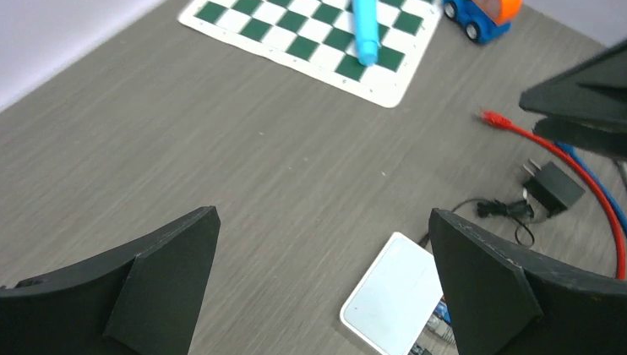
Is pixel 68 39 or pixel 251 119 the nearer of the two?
pixel 251 119

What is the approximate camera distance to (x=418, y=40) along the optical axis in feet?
1.66

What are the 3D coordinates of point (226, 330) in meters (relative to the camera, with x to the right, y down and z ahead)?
(-0.082, 0.145, 0.350)

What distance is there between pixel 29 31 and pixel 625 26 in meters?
0.78

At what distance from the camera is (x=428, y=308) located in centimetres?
33.4

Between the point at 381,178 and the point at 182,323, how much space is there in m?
0.32

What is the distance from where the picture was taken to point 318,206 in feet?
1.32

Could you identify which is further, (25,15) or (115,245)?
(25,15)

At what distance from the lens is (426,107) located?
456 mm

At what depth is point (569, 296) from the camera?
0.06m

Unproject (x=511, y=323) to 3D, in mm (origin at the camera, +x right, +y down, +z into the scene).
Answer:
(46, 34, 83)

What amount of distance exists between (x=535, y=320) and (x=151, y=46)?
1.788 ft

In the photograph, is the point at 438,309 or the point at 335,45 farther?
the point at 335,45

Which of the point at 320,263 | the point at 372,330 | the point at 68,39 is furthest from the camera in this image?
the point at 68,39

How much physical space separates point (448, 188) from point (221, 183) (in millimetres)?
256

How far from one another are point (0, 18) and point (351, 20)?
417 mm

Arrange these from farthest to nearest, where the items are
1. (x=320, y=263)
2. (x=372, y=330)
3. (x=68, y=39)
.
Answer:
(x=68, y=39)
(x=320, y=263)
(x=372, y=330)

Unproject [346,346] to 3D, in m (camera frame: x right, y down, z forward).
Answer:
(0.032, 0.158, 0.343)

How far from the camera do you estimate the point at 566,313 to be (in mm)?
64

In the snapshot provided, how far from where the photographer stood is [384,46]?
19.71 inches

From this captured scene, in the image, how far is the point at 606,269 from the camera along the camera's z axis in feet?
1.21

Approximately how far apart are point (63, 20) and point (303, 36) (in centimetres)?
30.1

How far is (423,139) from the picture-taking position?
43.7cm
